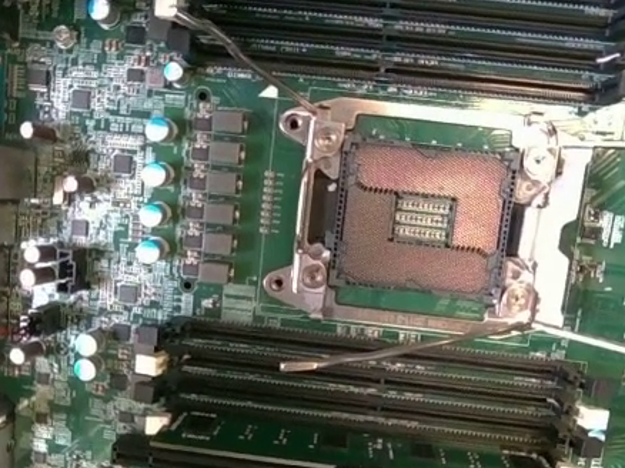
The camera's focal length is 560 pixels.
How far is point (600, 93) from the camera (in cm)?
18.1
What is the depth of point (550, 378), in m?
0.20
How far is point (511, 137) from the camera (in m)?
0.19
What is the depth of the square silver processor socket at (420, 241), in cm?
19.3
